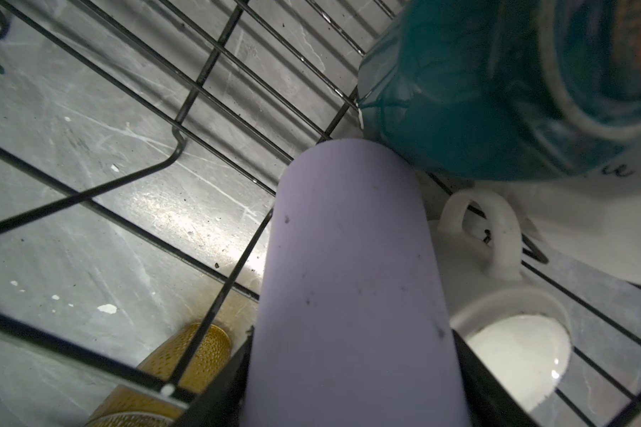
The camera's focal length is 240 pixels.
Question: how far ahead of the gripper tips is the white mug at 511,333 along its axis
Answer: 0.011 m

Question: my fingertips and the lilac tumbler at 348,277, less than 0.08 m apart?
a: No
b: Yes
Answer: b

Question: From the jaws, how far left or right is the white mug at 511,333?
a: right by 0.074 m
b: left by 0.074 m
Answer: a

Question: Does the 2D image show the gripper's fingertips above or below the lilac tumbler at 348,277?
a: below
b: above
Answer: a

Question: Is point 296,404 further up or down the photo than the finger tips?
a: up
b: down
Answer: b

